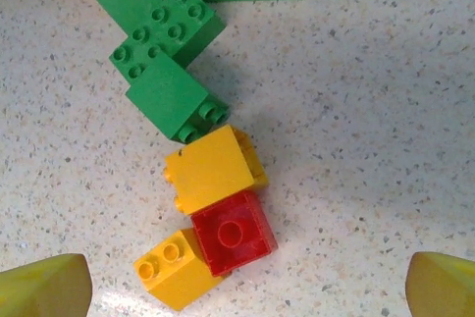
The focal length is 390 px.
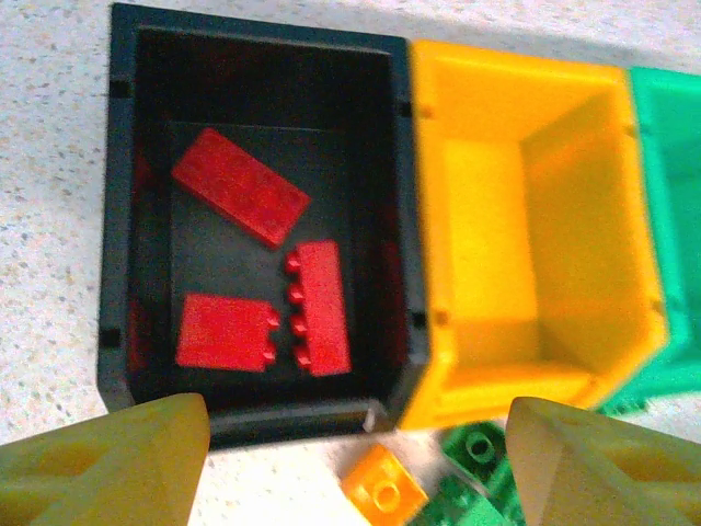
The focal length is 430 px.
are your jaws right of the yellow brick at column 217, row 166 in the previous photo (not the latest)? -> Yes
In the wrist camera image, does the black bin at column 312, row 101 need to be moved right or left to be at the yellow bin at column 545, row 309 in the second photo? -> Right
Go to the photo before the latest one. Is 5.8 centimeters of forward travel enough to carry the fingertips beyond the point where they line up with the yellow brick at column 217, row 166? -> No
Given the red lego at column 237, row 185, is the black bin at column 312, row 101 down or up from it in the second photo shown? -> Up
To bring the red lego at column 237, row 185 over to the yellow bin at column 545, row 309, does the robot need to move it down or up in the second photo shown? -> Down
